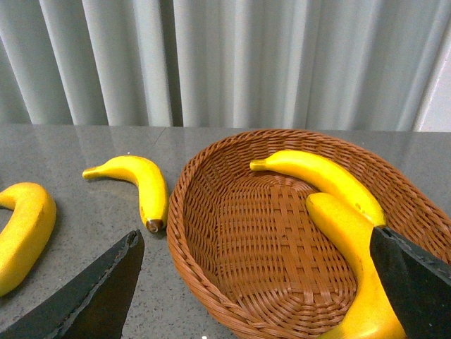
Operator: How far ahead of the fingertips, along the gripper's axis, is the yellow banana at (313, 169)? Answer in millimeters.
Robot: 256 millimeters
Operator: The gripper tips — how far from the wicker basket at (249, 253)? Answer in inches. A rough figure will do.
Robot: 8 inches
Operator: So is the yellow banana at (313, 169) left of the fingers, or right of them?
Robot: Right
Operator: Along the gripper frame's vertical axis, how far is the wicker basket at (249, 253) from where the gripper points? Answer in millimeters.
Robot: 147 millimeters down
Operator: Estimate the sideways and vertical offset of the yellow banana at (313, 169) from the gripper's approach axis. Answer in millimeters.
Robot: 110 millimeters right; 116 millimeters down
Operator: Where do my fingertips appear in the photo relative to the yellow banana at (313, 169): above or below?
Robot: Below
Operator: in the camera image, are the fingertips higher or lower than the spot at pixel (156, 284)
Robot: Higher
